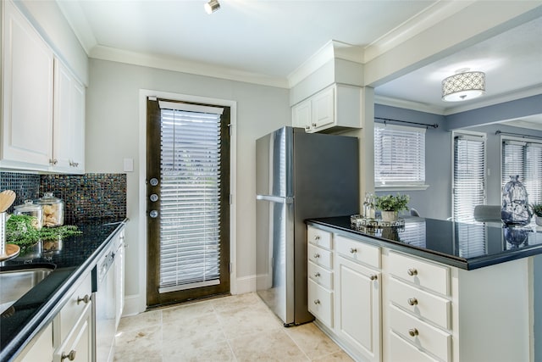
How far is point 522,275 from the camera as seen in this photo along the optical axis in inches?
54.3

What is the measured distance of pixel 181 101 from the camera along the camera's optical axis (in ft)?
8.85

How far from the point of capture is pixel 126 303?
244cm

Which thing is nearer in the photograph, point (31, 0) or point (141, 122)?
point (31, 0)

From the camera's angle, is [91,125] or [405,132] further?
[405,132]

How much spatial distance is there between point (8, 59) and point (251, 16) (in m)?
1.47

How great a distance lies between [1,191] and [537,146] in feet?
26.6

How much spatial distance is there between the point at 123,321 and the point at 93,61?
2338 mm

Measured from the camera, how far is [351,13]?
196 centimetres

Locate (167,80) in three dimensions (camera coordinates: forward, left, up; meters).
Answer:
(2.65, 1.04, 1.00)

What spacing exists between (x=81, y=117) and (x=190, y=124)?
90cm

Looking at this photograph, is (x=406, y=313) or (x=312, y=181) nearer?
(x=406, y=313)

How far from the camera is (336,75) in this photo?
2.45 meters

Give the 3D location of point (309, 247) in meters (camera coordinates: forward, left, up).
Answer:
(2.28, -0.33, -0.57)

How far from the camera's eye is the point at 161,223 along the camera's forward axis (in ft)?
8.52

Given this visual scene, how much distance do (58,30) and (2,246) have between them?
1368mm

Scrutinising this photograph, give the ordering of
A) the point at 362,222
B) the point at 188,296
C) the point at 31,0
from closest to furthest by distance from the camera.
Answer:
1. the point at 31,0
2. the point at 362,222
3. the point at 188,296

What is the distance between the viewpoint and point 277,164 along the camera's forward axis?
241cm

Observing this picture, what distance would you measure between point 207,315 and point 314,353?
1.05 metres

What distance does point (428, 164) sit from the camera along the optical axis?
164 inches

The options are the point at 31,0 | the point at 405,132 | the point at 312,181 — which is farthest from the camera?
the point at 405,132

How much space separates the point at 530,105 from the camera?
3.58m

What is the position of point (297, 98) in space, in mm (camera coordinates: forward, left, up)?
(3037, -305, 940)
